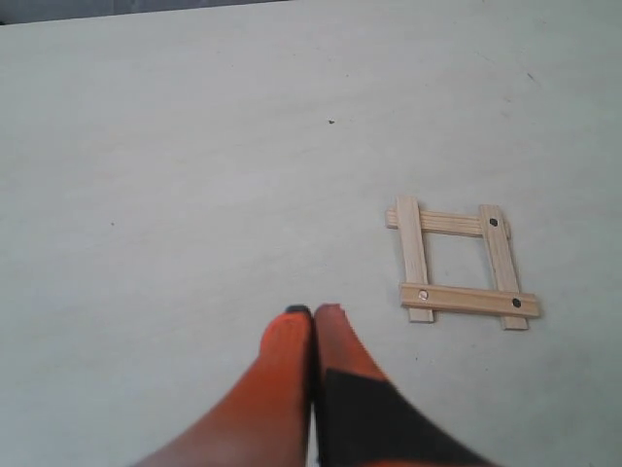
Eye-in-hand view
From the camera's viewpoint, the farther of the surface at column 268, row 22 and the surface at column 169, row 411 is the surface at column 268, row 22.
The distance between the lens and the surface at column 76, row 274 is 0.358 meters.
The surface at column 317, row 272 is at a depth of 0.394 meters.
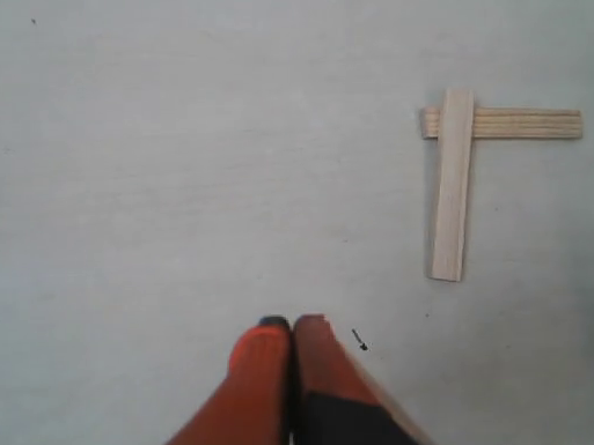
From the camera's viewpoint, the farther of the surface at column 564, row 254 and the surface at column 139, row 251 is the surface at column 564, row 254.
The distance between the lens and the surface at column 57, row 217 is 0.274 meters.
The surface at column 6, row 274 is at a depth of 0.263 meters.
